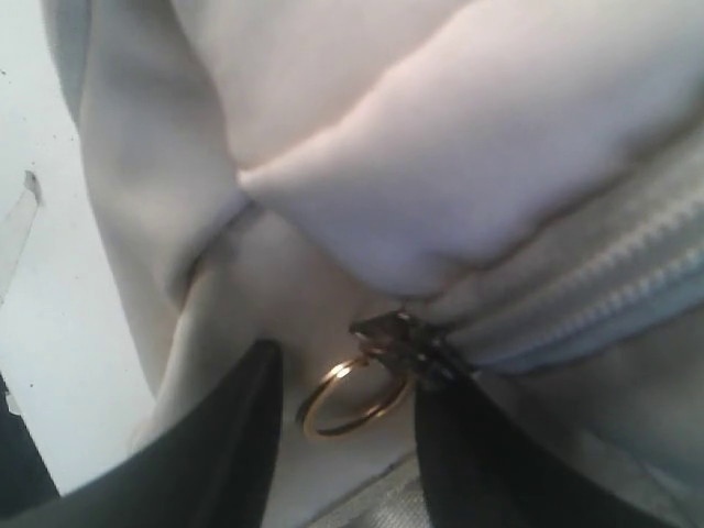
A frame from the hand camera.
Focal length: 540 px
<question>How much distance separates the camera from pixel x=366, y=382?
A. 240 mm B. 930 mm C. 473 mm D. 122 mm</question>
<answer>D</answer>
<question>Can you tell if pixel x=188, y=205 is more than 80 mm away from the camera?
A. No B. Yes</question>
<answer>B</answer>
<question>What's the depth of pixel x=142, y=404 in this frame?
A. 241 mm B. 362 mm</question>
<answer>A</answer>
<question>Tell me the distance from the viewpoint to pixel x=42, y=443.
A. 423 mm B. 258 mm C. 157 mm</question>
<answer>B</answer>
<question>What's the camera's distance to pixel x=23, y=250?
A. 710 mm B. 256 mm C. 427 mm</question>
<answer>B</answer>
